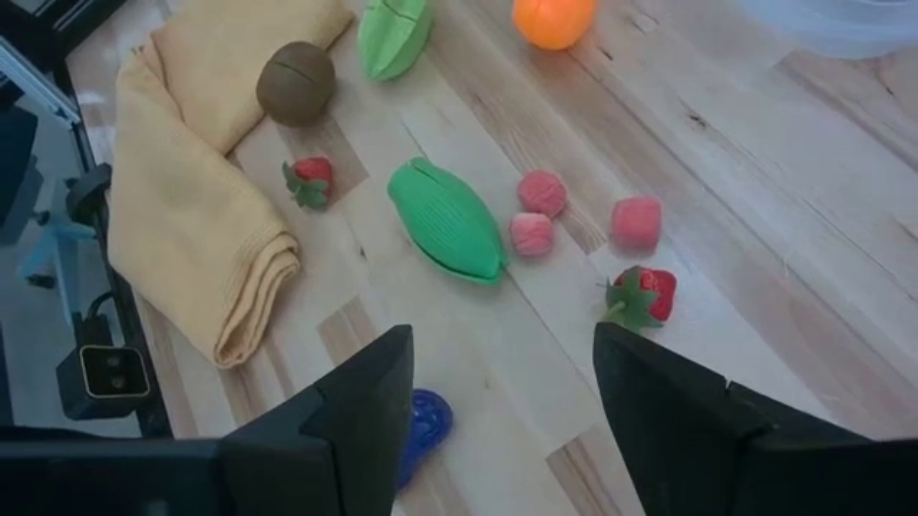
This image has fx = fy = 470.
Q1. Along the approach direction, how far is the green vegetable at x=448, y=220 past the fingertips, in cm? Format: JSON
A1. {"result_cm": 16.8}

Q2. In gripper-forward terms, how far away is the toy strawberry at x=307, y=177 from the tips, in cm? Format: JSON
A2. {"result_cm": 23.7}

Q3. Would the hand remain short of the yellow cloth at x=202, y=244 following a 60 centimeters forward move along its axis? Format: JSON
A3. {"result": false}

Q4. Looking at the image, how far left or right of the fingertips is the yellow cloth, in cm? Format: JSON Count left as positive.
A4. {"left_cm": 21.2}

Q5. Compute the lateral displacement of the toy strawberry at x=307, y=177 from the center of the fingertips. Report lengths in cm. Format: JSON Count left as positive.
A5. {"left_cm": 12.1}

